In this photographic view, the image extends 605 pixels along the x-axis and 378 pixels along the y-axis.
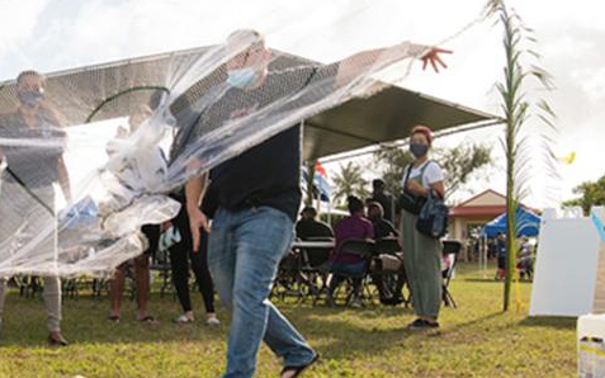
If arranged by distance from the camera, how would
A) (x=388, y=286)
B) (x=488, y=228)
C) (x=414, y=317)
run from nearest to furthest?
(x=414, y=317) → (x=388, y=286) → (x=488, y=228)

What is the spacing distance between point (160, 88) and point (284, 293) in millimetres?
8676

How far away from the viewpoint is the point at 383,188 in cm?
1373

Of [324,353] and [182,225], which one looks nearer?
[324,353]

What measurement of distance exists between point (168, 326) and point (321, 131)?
8427 millimetres

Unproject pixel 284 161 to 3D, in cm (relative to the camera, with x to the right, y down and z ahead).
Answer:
(-10, -14, 467)

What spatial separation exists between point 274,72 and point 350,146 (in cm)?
1263

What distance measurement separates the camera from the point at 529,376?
5.79m

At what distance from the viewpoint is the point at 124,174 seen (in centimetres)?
446

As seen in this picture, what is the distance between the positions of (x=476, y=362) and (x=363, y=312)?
4252 millimetres

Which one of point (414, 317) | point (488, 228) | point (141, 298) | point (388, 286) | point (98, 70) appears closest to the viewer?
point (98, 70)

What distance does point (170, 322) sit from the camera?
8444mm

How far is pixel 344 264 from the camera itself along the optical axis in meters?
11.1

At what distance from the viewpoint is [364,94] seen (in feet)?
15.5

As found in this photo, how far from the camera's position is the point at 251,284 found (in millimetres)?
4530

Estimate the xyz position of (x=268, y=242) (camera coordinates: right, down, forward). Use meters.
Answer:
(-0.18, 0.28, 4.57)

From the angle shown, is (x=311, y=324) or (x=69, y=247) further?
(x=311, y=324)

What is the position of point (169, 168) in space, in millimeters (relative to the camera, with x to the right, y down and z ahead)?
(-677, -107, 4479)

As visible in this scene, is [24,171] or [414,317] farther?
[414,317]

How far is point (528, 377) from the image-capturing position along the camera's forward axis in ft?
18.8

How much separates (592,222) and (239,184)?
6567 mm

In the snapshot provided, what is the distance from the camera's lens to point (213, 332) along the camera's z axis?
7633 millimetres

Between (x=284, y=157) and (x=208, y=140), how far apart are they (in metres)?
0.45
